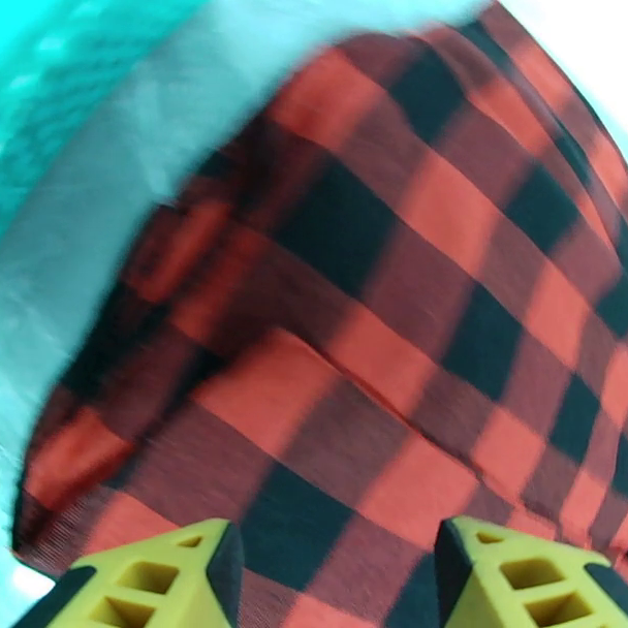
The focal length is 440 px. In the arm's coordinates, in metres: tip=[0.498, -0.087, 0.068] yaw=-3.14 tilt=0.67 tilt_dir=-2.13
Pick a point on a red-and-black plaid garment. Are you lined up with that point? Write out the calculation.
Red-and-black plaid garment: at (435, 310)
Where the gripper would land if lowered straight down: (285, 478)
Gap right in the picture ≈ 0.058 m
Gap up in the picture ≈ 0.059 m
Picture right, in the arm's axes = (cos(yaw), sin(yaw)) = (cos(-3.14), sin(-3.14)) = (-1.000, -0.002)
Picture up, in the arm's axes = (-sin(yaw), cos(yaw)) = (0.002, -1.000)
Move = gap right × picture right + gap up × picture up = 0.058 × (-1.000, -0.002) + 0.059 × (0.002, -1.000) = (-0.058, -0.059) m
Target = tip + move = (0.498, -0.087) + (-0.058, -0.059) = (0.440, -0.146) m
Distance to move = √((-0.058)² + (-0.059)²) = 0.083 m
Lined up (within 0.02 m)? 0.083 ≥ 0.02, so no
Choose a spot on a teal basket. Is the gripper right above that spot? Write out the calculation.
Teal basket: at (0, 134)
Where the gripper would land if lowered straight down: (285, 478)
Gap right in the picture ≈ -0.087 m
Gap up in the picture ≈ 0.089 m
Picture right, in the arm's axes = (cos(yaw), sin(yaw)) = (cos(-3.14), sin(-3.14)) = (-1.000, -0.002)
Picture up, in the arm's axes = (-sin(yaw), cos(yaw)) = (0.002, -1.000)
Move = gap right × picture right + gap up × picture up = -0.087 × (-1.000, -0.002) + 0.089 × (0.002, -1.000) = (0.087, -0.089) m
Target = tip + move = (0.498, -0.087) + (0.087, -0.089) = (0.585, -0.176) m
Distance to move = √(0.087² + (-0.089)²) = 0.124 m
Lined up (within 0.02 m)? 0.124 ≥ 0.02, so no
